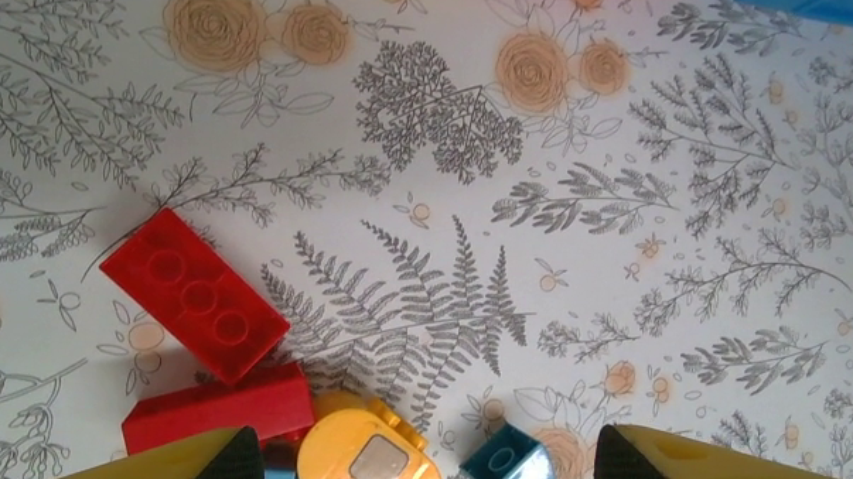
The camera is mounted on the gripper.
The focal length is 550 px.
| jaw tips to the blue lego seen at 512,468 forward along the gripper's pointing direction (inches) | 4 |
| wrist-cam fingertip alignment to the blue lego seen at 512,468 (inches; use signs: + is right and up) | [+1, -4] |
